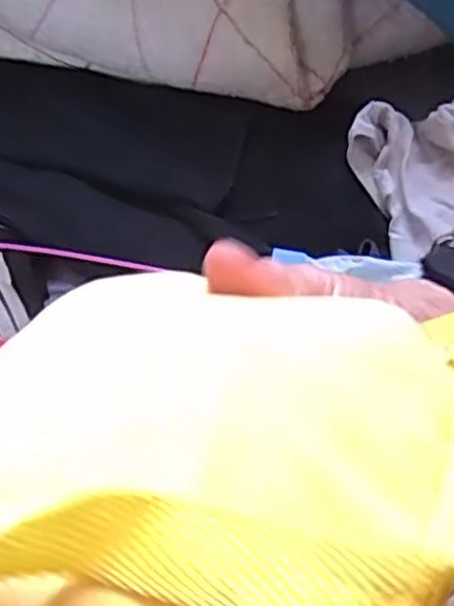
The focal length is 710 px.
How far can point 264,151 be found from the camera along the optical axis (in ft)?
2.35

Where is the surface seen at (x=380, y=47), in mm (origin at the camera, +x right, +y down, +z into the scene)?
(169, -279, 814)

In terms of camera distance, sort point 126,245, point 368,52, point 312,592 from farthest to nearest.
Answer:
point 368,52 > point 126,245 > point 312,592

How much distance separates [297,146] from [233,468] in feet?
2.01

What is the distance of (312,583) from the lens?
4.97 inches

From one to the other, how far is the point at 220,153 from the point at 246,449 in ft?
1.90

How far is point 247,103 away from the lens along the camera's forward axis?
2.502 feet

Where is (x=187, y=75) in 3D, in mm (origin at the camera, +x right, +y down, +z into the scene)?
(-40, -230, 758)

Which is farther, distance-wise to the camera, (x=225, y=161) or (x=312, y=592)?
(x=225, y=161)

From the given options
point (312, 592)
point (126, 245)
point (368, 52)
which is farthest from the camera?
point (368, 52)

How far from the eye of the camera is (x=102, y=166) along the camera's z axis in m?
0.71

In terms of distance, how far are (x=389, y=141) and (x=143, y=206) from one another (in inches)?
9.77

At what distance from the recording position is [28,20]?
2.418ft

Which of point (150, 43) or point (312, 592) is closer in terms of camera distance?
point (312, 592)

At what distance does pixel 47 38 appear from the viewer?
753 mm

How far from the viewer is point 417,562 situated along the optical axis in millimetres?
121

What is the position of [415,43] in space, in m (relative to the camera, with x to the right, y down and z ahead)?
(0.207, -0.281, 0.809)

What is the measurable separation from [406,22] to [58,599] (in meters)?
0.78

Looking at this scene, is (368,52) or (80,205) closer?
(80,205)

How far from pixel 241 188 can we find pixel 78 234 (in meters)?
0.16

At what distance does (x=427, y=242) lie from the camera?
2.212 feet

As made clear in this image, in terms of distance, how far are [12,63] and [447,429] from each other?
0.74m

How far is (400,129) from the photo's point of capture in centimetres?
72.2
